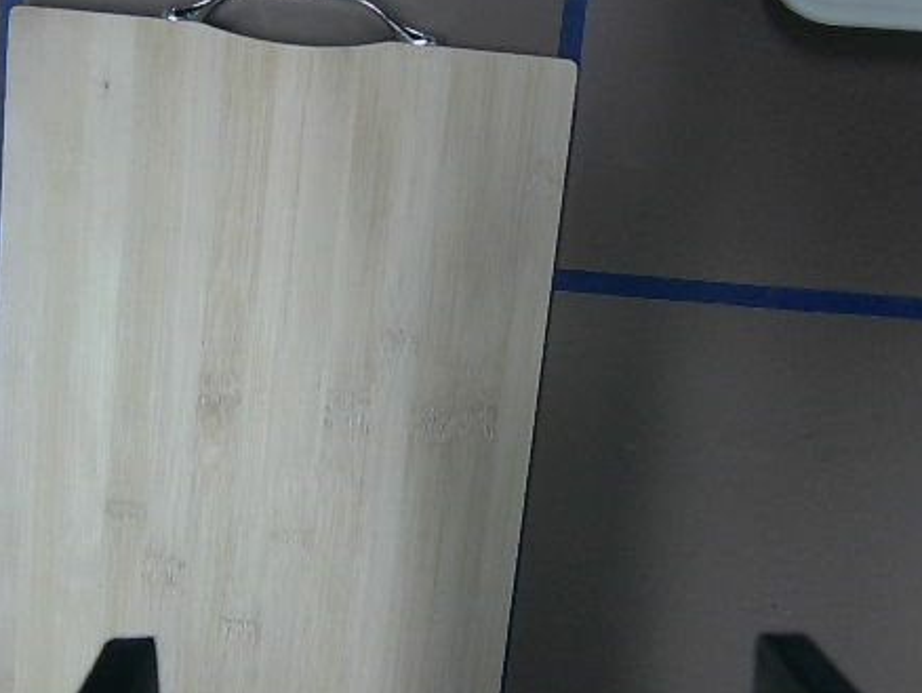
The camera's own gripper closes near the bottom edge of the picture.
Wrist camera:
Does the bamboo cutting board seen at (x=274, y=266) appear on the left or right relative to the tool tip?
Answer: Left.
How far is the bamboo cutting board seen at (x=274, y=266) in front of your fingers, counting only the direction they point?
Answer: 27.7 cm.
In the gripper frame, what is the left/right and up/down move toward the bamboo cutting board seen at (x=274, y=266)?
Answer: Left: 5.8 cm / up: 4.6 cm.
